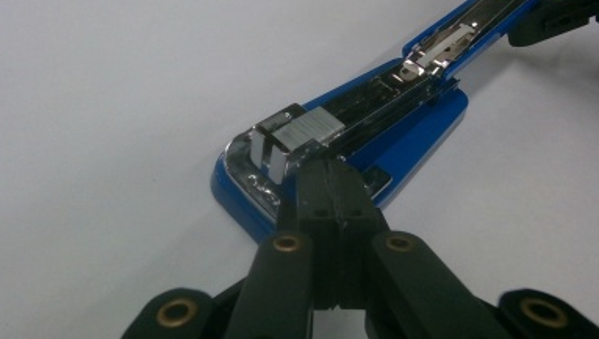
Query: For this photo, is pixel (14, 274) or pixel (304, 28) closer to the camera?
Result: pixel (14, 274)
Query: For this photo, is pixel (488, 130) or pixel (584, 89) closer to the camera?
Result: pixel (488, 130)
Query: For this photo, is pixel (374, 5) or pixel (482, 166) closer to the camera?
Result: pixel (482, 166)
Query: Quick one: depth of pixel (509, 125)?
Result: approx. 0.186 metres
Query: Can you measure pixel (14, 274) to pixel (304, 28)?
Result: approx. 0.191 metres
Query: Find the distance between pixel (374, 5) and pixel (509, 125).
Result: approx. 0.131 metres
